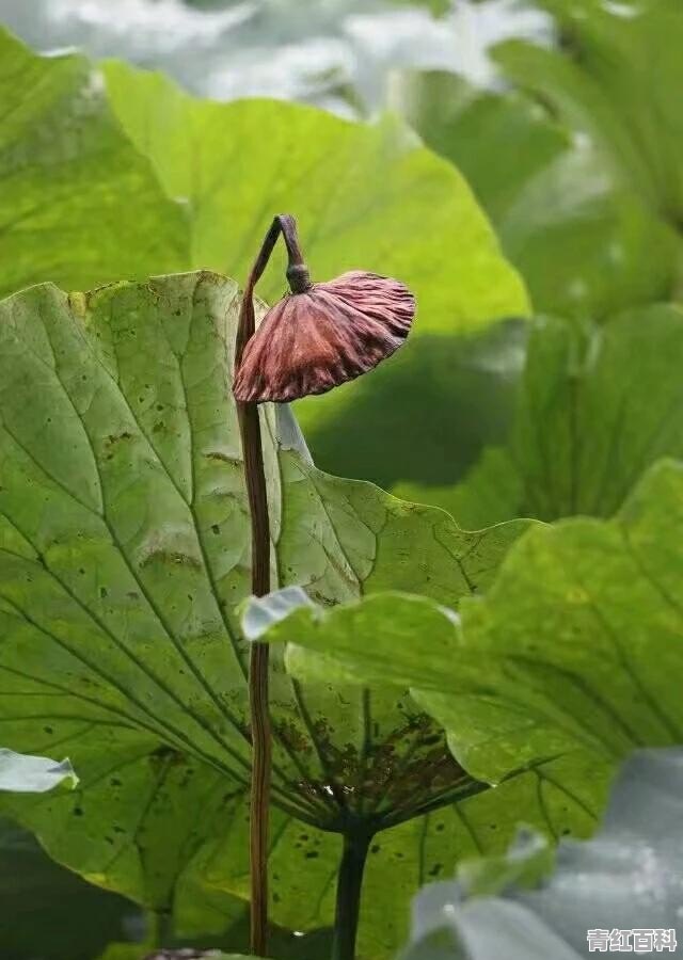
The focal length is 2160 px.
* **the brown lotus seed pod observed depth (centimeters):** 100.8
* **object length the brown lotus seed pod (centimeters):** 9.5
